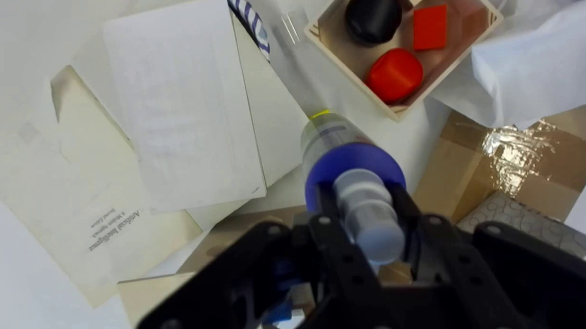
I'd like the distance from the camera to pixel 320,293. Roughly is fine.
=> 106 millimetres
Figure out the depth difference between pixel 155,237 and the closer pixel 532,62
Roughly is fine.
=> 124 millimetres
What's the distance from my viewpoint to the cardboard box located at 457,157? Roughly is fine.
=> 379 millimetres
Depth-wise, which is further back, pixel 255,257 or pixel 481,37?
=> pixel 481,37
